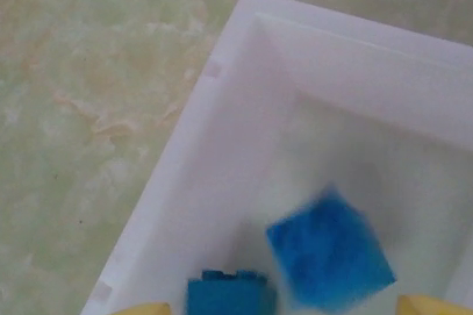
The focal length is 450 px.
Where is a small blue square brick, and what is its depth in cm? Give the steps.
Location: (324, 245)
Endpoints: (286, 280), (371, 229)
Apparent size = sqrt((371 - 286)^2 + (280 - 229)^2) = 99 px
True size: about 4.0 cm
Distance = focal length * true size / apparent size = 450 * 4.0 / 99 = 18.2 cm
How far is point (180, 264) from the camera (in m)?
0.186
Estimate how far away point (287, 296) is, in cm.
21.2
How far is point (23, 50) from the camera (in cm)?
31.1
